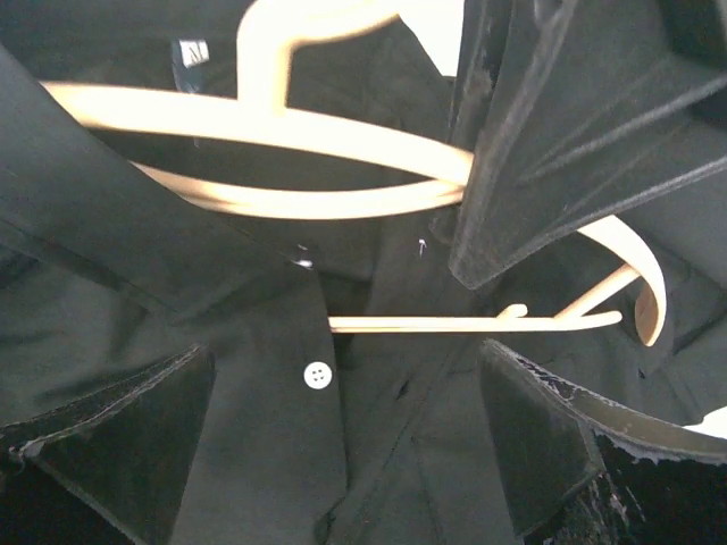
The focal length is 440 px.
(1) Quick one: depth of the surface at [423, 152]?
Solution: 0.113 m
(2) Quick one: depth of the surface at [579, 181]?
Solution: 0.115 m
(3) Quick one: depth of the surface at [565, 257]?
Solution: 0.245 m
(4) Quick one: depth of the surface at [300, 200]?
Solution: 0.124 m
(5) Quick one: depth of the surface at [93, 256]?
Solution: 0.128 m
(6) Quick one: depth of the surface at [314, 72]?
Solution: 0.216 m
